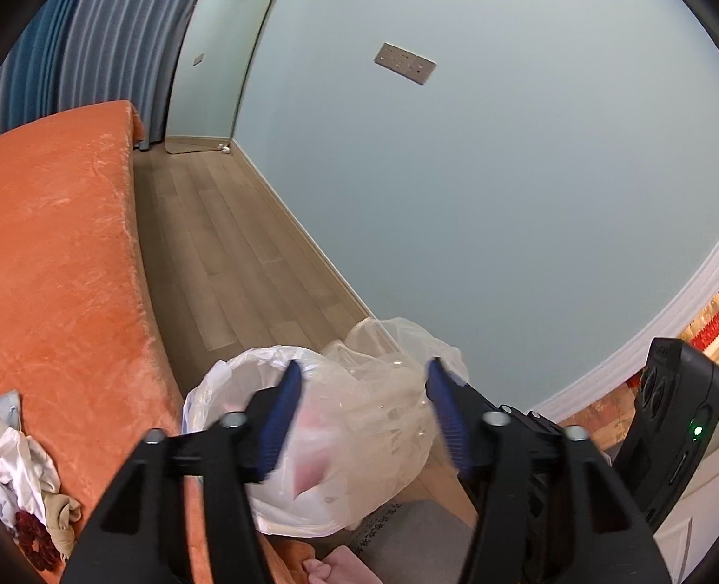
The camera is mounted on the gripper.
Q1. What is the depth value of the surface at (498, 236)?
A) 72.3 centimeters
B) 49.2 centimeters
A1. A)

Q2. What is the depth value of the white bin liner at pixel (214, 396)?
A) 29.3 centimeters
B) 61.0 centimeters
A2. A)

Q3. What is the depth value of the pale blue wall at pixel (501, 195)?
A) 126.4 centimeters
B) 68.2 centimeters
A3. B)

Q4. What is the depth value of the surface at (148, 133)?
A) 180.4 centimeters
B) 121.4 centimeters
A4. B)

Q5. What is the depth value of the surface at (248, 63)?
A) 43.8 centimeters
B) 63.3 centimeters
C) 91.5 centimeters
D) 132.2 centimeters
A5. D)

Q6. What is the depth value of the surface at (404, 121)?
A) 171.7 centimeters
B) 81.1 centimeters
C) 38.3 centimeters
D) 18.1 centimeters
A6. B)

